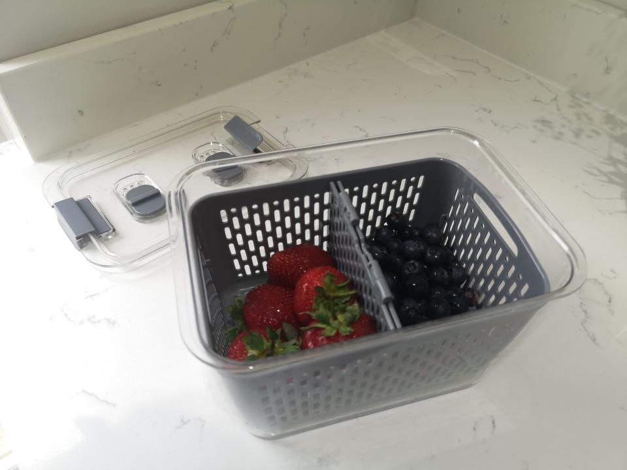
farther from viewpoint the plastic container lid vs the clear plastic storage container:
the plastic container lid
the clear plastic storage container len:
21.8 centimeters
